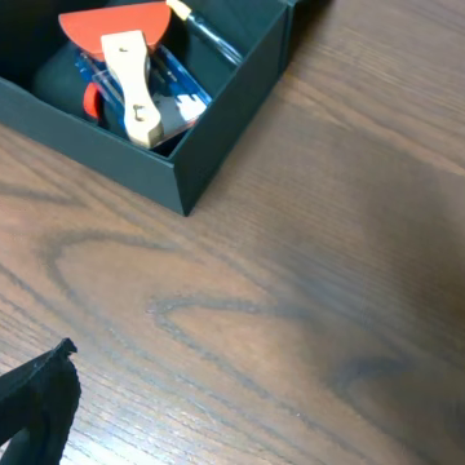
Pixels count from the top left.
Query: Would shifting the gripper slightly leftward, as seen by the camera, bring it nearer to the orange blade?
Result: yes
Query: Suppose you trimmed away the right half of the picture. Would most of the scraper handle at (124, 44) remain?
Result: yes
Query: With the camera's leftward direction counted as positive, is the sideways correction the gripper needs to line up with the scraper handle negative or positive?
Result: positive
